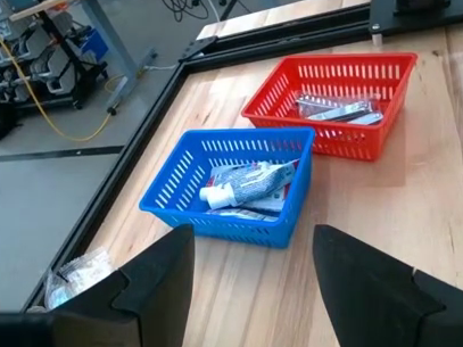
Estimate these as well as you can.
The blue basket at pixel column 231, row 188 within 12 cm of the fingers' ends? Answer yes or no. No.
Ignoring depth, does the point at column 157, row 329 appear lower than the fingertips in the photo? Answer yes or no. Yes.
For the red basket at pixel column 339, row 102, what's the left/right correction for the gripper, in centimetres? Approximately 12.5 cm right.
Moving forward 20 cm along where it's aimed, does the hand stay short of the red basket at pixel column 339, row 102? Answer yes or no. Yes.
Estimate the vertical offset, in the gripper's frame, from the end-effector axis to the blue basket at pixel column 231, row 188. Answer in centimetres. It's 7.6 cm down.
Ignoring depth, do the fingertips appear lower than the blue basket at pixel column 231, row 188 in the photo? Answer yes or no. Yes.
